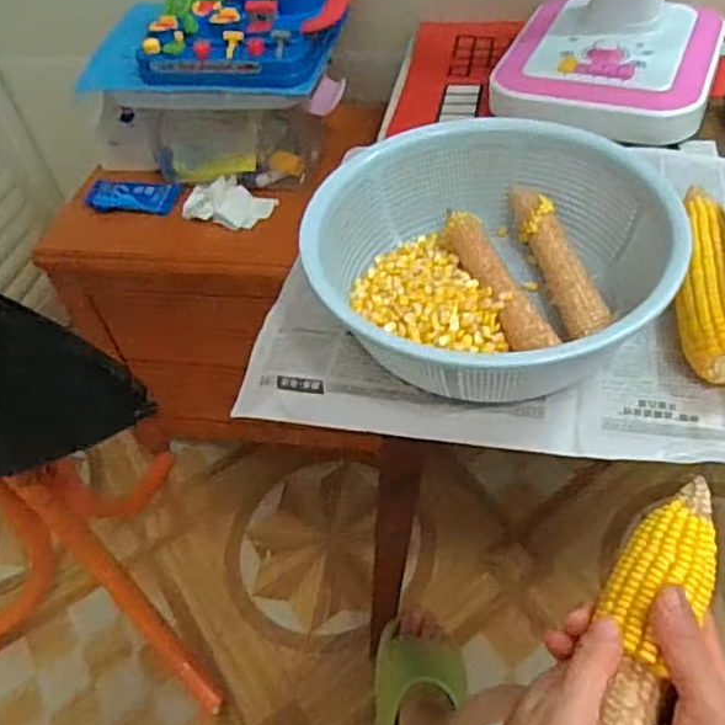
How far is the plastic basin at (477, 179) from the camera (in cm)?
57.8
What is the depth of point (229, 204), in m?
0.923
